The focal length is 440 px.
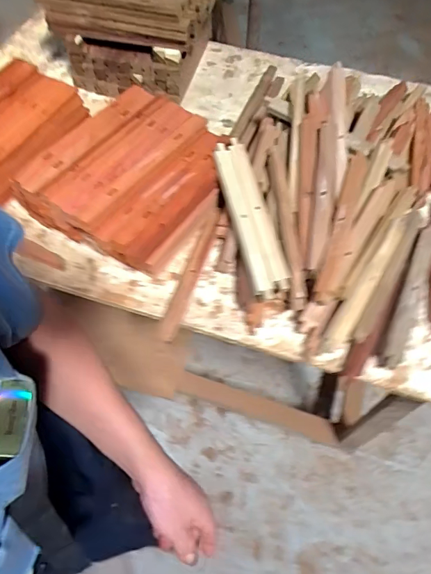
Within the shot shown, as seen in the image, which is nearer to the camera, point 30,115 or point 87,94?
point 30,115

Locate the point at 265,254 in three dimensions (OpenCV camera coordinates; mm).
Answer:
(85, -56, 756)

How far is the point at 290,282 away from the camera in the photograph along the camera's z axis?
735mm

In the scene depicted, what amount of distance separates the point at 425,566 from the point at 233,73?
1420 millimetres

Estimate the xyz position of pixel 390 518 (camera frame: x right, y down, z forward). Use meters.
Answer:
(0.504, 0.668, 1.266)

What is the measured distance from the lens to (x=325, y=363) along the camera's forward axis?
2.371 feet

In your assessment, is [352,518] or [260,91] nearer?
[260,91]

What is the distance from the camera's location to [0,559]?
0.366 meters

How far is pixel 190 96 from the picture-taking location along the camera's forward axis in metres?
1.129

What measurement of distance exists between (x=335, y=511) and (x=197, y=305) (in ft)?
2.870

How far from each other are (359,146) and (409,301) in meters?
0.312

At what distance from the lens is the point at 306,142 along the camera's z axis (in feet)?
2.682

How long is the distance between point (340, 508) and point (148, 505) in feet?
3.241

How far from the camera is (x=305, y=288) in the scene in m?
0.745

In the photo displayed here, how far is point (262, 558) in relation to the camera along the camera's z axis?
1194 millimetres

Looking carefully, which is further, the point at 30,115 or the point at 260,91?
the point at 260,91

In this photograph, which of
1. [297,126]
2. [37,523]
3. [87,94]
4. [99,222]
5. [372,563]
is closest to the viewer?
[37,523]

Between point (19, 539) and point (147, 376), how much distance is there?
0.822 meters

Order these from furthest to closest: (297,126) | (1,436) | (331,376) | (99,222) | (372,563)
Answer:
(331,376) > (372,563) > (297,126) > (99,222) > (1,436)

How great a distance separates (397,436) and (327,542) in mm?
387

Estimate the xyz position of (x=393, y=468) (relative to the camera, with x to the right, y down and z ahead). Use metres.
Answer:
(0.542, 0.550, 1.335)

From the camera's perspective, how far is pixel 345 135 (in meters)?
0.822

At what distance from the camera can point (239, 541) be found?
1.212m
